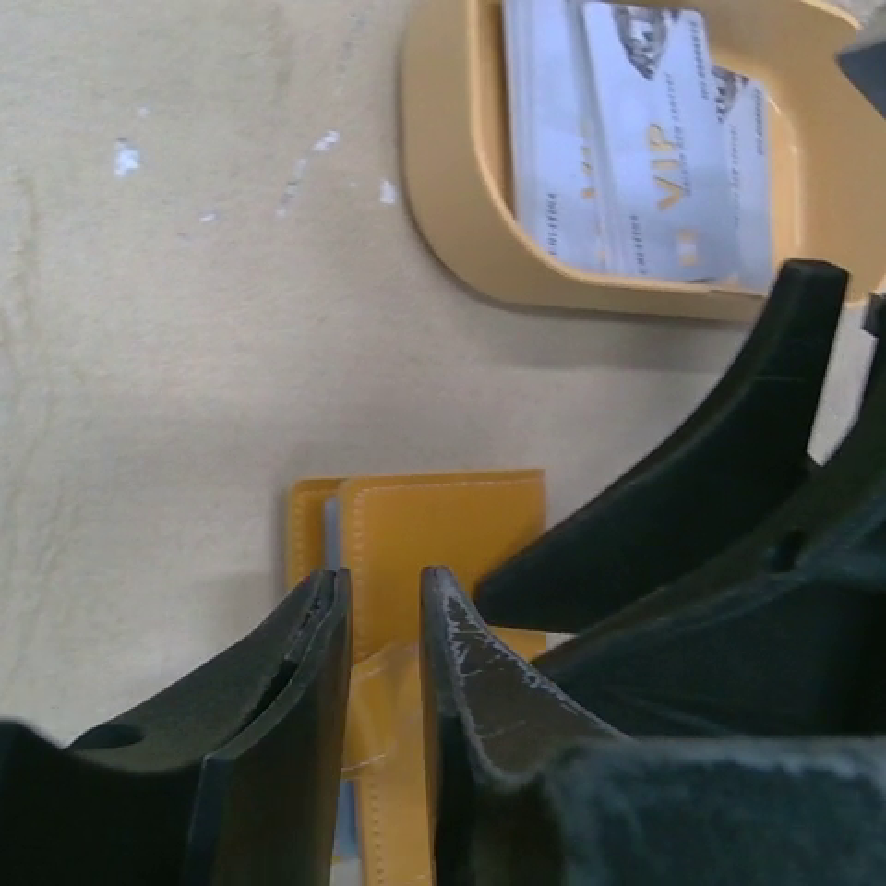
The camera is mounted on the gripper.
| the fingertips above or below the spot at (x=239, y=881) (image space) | above |
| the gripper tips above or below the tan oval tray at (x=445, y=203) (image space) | below |
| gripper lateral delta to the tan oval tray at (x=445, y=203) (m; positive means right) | 0.013 |
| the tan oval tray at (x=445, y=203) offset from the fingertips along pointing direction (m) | 0.106 |
